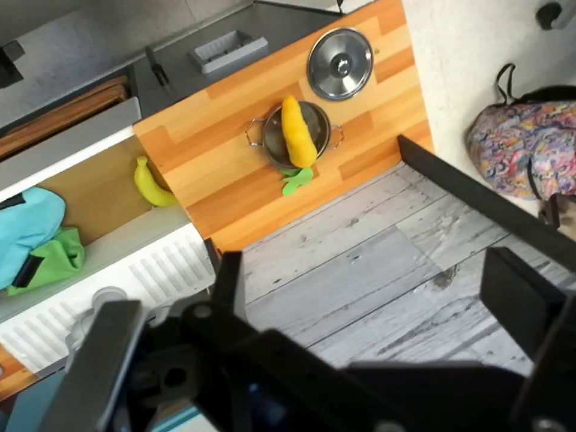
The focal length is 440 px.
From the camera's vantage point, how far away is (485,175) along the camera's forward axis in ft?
4.358

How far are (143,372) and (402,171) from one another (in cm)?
61.8

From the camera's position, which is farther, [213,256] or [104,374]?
[213,256]

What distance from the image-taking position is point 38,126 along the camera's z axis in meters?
0.777

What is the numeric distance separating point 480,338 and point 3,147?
0.780 m

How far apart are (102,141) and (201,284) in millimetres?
259

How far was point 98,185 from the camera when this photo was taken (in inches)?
25.98

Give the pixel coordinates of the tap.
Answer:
(108,296)

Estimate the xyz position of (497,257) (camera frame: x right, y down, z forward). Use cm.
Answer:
(7.1, 1.4, 15.0)

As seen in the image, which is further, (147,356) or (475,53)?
(475,53)

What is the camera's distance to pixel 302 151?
0.574 meters

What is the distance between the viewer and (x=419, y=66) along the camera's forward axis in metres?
1.229

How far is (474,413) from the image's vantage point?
3.24 inches

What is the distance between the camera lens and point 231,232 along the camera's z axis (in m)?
0.659

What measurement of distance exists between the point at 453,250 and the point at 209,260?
35.2cm

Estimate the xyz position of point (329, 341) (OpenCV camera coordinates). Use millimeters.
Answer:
(46, 138, 484)

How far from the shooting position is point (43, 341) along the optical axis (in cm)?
64.9
